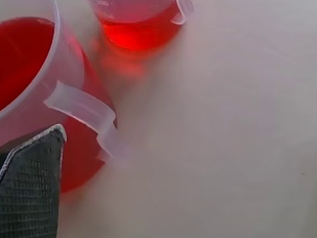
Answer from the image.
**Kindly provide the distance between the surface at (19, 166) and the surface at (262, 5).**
roughly 22.7 cm

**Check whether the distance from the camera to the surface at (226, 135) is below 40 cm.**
Yes

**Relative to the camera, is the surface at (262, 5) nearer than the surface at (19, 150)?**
No

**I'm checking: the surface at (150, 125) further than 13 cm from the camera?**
Yes

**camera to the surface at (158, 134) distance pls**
23.9 cm from the camera.

